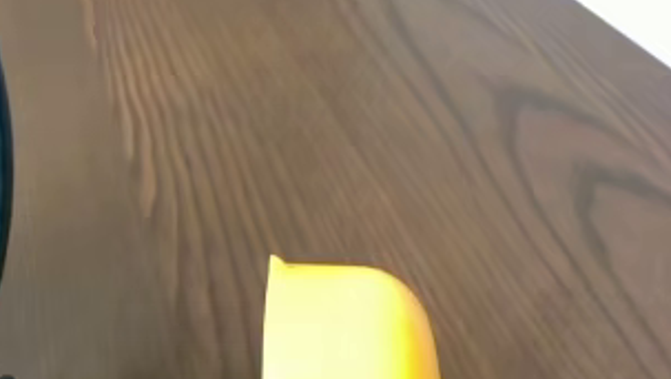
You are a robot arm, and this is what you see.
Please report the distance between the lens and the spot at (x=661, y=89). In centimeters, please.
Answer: About 48.4 centimeters.
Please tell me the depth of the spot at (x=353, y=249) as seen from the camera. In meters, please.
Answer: 0.409 meters.
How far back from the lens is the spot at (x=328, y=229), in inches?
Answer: Maybe 16.5 inches.
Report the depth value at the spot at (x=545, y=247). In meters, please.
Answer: That's 0.399 meters.
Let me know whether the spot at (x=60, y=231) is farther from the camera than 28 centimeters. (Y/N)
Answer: Y
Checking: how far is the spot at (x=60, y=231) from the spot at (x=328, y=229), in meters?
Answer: Roughly 0.171 meters in a straight line.
